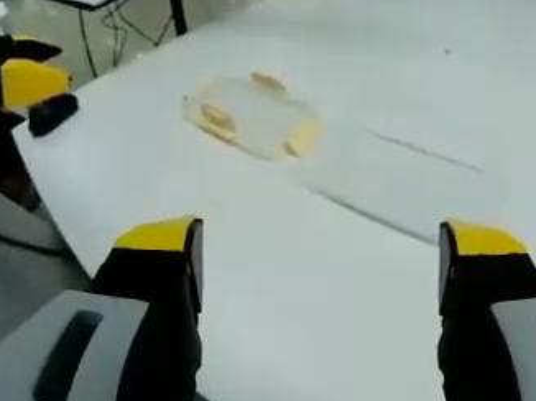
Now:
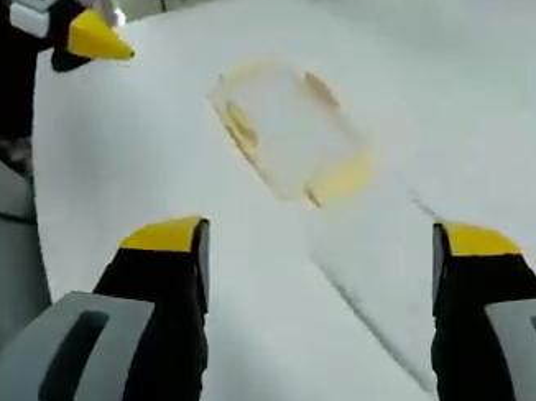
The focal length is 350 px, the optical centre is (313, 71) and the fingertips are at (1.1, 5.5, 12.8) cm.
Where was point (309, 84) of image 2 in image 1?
[258, 81]
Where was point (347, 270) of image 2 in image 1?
[335, 188]
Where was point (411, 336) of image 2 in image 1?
[405, 214]
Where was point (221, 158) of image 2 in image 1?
[205, 150]
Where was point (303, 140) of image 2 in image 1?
[268, 118]
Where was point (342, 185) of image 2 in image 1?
[310, 138]
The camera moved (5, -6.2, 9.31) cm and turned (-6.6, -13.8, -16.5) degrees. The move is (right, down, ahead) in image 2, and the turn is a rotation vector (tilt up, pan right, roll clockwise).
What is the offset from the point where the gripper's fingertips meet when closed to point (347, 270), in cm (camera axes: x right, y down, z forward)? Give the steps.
Match in image 1: (335, 188)
Lens distortion: too large to triangulate
Depth: about 23.4 cm
Right of the camera: about 2.6 cm
Down from the camera: about 15.2 cm
From the fingertips = (right, down, depth) - fingertips = (2.6, 15.2, 23.4) - (1.1, 5.5, 12.8) = (1.5, 9.7, 10.6) cm
Between the fingers? no
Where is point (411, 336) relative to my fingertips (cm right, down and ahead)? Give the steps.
Match in image 1: (405, 214)
Lens distortion: too large to triangulate
Depth: about 18.8 cm
Right of the camera: about 7.0 cm
Down from the camera: about 18.8 cm
From the fingertips = (right, down, depth) - fingertips = (7.0, 18.8, 18.8) - (1.1, 5.5, 12.8) = (5.9, 13.3, 6.0) cm
Between the fingers? no
